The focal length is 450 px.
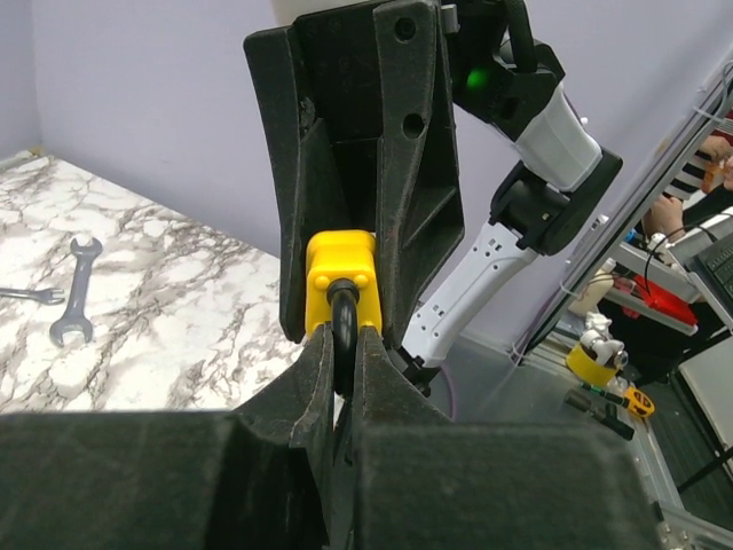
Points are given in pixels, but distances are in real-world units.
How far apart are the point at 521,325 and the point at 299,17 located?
805 mm

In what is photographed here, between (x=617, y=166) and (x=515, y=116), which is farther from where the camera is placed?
(x=617, y=166)

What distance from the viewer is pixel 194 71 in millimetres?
760

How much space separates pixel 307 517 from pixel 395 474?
0.04 m

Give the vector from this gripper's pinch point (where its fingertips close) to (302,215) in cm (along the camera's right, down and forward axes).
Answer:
(-2.0, -4.4, 2.8)

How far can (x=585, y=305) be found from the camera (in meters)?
1.11

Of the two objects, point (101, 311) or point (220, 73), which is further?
point (220, 73)

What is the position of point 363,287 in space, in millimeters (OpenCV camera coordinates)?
(-2, 2, 153)

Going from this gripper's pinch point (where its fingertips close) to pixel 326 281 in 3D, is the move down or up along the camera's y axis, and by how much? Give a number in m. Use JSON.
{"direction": "up", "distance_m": 0.018}

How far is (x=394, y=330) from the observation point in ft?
0.54

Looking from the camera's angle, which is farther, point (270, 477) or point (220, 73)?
point (220, 73)

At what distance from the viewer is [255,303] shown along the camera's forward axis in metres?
0.76

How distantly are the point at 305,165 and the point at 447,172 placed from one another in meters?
0.06

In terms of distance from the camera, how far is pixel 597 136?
68.9 centimetres

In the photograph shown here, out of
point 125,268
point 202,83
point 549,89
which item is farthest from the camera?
point 202,83

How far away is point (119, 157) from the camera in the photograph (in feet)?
2.88

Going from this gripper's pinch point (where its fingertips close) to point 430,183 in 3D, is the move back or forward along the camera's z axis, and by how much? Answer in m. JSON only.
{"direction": "forward", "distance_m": 0.045}

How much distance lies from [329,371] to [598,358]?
3.123ft

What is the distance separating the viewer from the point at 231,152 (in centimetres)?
82.7

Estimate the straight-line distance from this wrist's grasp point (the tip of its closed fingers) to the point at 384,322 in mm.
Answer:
17

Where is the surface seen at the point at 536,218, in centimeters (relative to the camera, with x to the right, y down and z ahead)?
(18.7, -7.0, 50.1)

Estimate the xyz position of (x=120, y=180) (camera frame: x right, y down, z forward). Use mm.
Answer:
(-506, -204, 905)

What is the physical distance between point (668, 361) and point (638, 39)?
1.30 meters

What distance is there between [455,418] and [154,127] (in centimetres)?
74.9

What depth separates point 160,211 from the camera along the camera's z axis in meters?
0.86

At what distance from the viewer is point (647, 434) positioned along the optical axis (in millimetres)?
863

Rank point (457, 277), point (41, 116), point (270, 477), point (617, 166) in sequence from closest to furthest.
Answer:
point (270, 477), point (617, 166), point (457, 277), point (41, 116)
